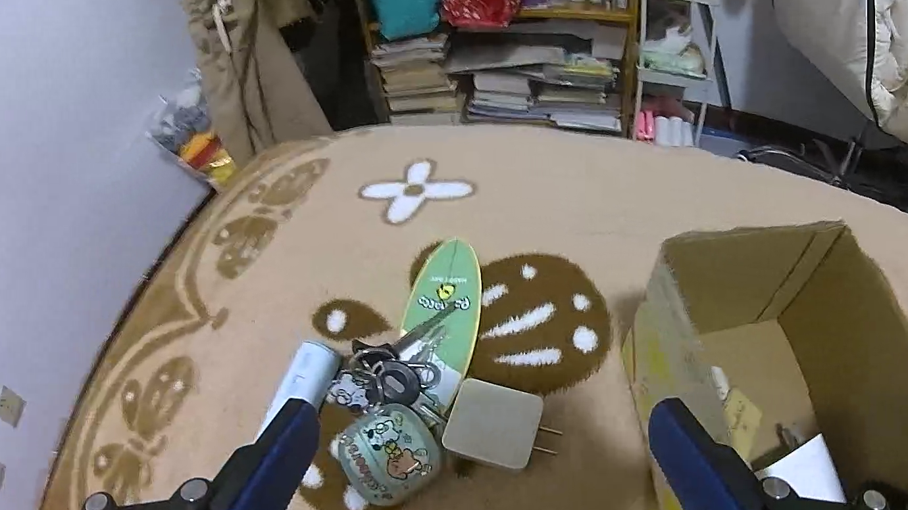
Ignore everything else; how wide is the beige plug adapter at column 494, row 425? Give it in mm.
50 mm.

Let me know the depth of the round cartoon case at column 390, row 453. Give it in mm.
213 mm.

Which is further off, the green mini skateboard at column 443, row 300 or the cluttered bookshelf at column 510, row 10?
The cluttered bookshelf.

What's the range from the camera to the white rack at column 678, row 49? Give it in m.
0.809 m.

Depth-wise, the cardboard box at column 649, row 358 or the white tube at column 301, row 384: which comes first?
The cardboard box.

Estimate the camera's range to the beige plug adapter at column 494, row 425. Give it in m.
0.219 m.

